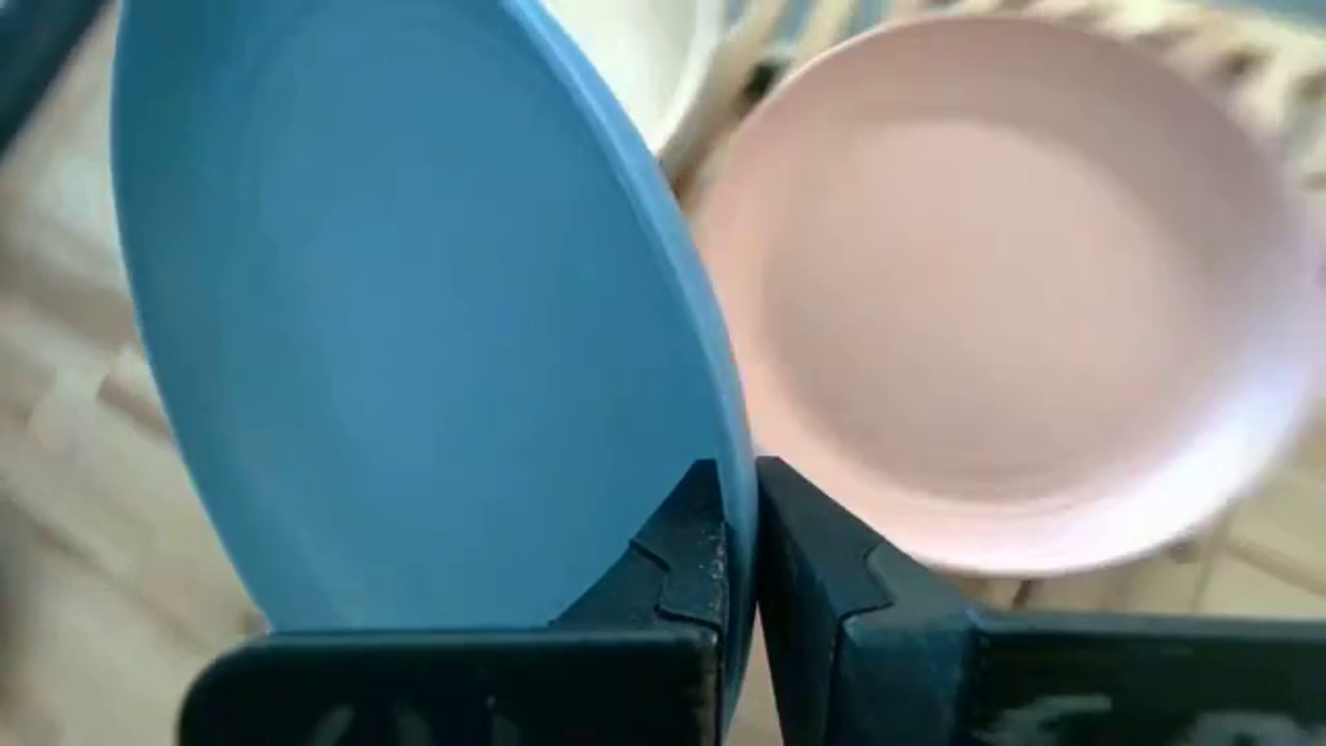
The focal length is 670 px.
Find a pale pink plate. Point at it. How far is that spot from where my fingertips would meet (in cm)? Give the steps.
Where the fingertips would meet: at (741, 489), depth ≈ 10.9 cm
Pale pink plate: at (1018, 291), depth ≈ 24.4 cm
Forward = object depth - fingertip depth = 24.4 - 10.9 = 13.5 cm
Right of the fingertips ≈ 11.4 cm
Down from the fingertips ≈ -4.9 cm
Straight-line distance = sqrt(forward^2 + right^2 + down^2) = sqrt(13.5^2 + 11.4^2 + (-4.9)^2) = 18.3 cm
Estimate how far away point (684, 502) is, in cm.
8.6
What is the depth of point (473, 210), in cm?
12.7
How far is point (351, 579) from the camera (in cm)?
17.8
